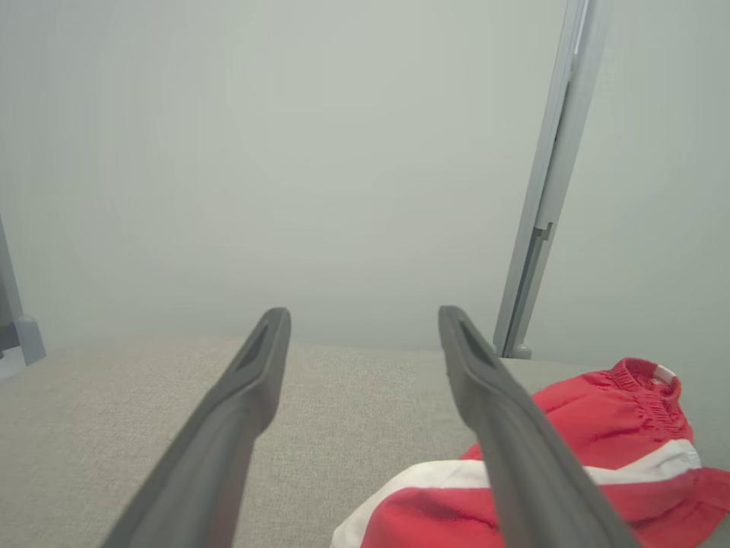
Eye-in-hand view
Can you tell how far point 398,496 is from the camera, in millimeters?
204
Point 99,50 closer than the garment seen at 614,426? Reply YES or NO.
NO
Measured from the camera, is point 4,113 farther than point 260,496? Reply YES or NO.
YES
